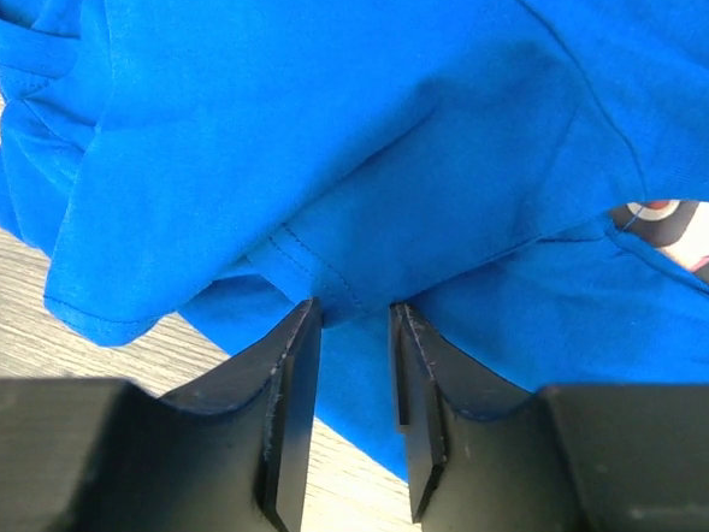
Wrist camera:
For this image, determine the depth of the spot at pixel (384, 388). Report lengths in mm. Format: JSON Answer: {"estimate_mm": 155}
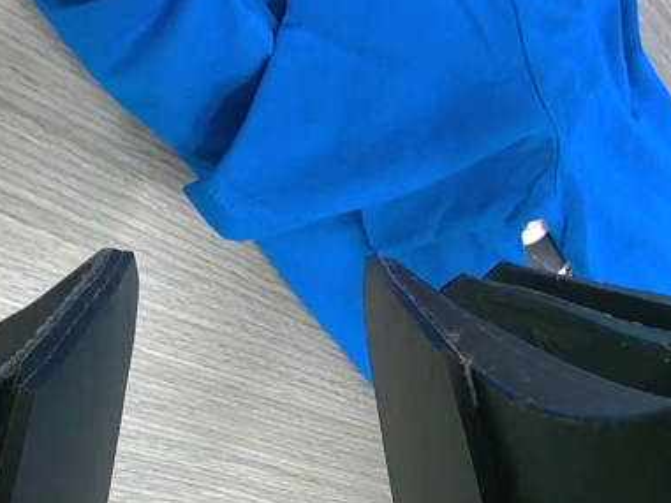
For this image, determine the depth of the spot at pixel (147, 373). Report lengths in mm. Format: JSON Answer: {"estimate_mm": 256}
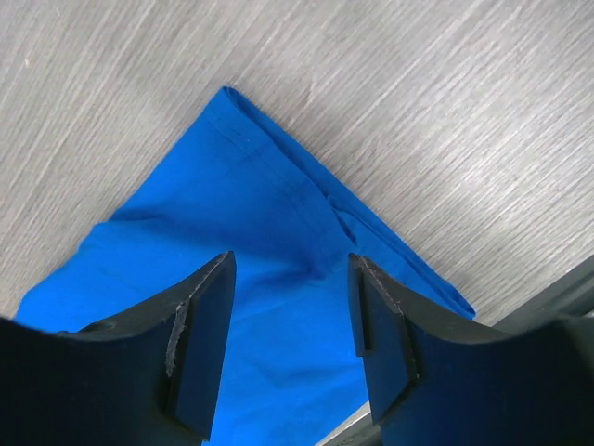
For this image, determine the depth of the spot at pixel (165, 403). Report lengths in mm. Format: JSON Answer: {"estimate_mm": 75}
